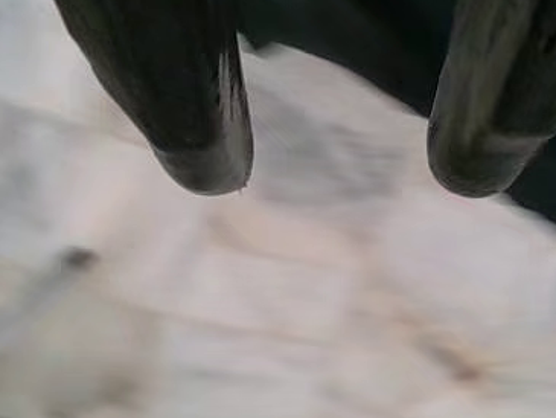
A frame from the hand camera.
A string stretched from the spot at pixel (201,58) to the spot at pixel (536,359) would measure 100 centimeters.
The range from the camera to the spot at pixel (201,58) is 7 centimeters.
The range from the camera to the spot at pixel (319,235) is 89 centimeters.
